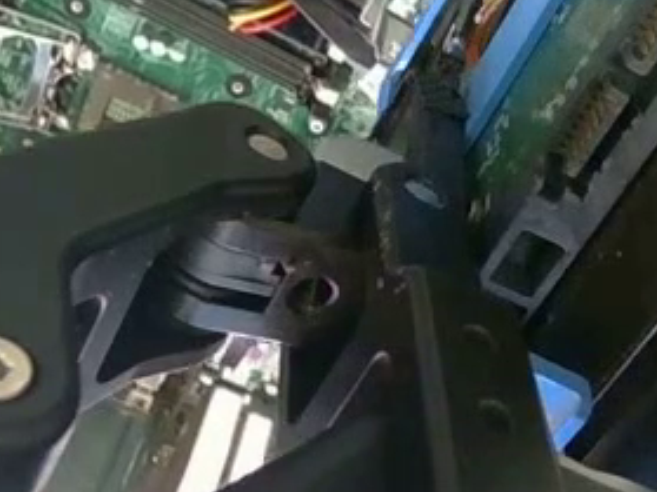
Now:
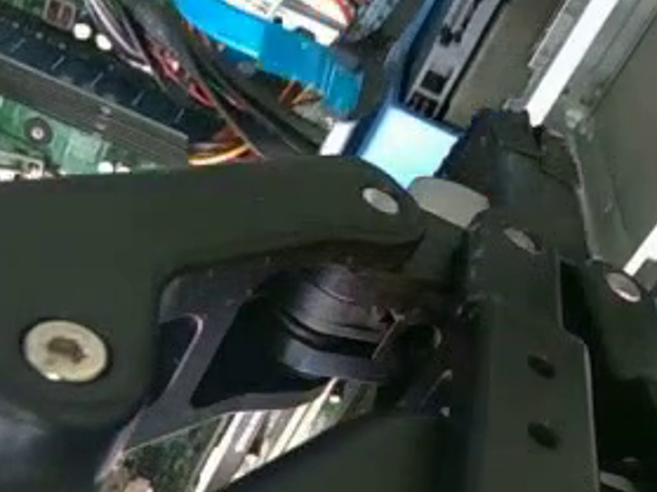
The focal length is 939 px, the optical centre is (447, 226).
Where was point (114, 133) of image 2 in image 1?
[150, 7]
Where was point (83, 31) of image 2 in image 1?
out of view
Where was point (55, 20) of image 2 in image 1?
out of view
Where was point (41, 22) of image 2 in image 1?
out of view
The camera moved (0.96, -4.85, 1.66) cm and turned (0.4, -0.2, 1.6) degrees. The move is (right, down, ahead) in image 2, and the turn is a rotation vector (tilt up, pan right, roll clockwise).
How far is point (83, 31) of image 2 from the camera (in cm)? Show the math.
Match in image 1: out of view, so can't triangulate
Depth by eye ≈ 34.8 cm
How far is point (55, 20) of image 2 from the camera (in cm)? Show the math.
Match in image 1: out of view, so can't triangulate
Depth by eye ≈ 35.0 cm
